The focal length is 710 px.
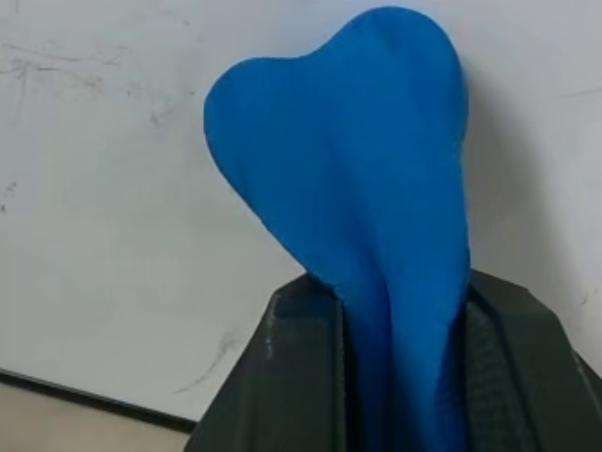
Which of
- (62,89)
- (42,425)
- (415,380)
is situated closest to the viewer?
(415,380)

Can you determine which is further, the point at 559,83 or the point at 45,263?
the point at 45,263

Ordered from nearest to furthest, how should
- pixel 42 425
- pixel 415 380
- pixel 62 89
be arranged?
pixel 415 380, pixel 62 89, pixel 42 425

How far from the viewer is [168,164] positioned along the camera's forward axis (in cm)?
12.6

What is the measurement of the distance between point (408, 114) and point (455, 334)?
2.8 cm

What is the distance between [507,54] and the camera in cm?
10.3

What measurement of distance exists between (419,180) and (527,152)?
0.102 ft

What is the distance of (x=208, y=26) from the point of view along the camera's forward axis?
112mm

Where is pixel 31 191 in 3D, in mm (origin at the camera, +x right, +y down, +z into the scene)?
(-52, -7, 137)

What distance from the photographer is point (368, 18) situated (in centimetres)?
9.2

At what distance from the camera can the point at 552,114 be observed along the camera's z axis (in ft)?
0.35

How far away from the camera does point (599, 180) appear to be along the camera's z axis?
10.8 centimetres

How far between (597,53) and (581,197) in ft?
0.07

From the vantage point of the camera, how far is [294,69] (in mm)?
94

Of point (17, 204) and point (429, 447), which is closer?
point (429, 447)

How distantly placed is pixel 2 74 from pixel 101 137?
2.0 centimetres

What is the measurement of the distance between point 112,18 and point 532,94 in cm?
6.7

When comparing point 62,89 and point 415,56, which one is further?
point 62,89

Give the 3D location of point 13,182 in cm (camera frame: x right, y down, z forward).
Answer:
(-5.5, -0.8, 13.7)

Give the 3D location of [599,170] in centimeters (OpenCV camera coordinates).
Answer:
(4.5, -0.9, 10.7)

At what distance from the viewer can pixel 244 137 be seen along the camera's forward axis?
0.305 ft

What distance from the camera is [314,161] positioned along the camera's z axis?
0.09 meters
